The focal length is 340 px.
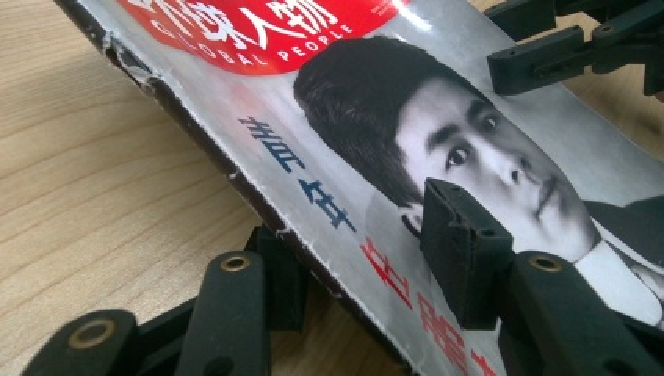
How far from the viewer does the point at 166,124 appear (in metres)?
0.119

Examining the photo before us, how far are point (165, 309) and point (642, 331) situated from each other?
10.2 cm

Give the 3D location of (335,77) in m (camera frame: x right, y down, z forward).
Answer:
(0.001, -0.046, 0.142)

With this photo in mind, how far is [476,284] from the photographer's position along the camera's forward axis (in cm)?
7.1

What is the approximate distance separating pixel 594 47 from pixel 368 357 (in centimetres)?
16.2

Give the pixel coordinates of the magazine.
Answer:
[376,118]

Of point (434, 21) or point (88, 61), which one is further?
point (434, 21)

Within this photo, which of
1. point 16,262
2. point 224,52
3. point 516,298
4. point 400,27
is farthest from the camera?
point 400,27

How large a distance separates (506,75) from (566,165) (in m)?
0.053

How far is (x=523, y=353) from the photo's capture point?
0.062 meters

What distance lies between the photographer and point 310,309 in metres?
0.102

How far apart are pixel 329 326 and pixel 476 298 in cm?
4.6

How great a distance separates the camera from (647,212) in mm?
164

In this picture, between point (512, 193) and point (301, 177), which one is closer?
point (301, 177)

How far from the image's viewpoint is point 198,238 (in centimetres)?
10.2

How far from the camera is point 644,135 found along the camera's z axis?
21.4 centimetres

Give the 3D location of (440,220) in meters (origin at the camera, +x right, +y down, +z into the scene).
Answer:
(0.027, 0.008, 0.085)

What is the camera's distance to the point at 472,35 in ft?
0.644
